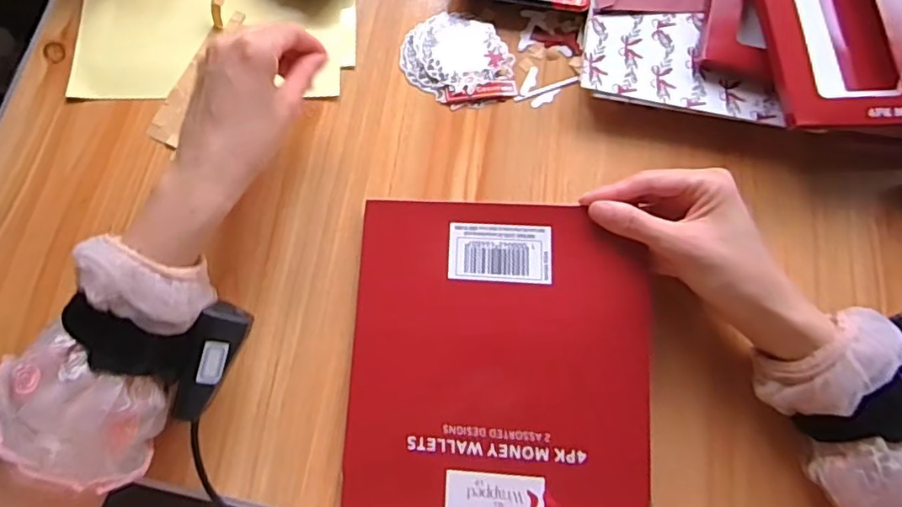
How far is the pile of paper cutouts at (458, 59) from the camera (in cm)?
48.6
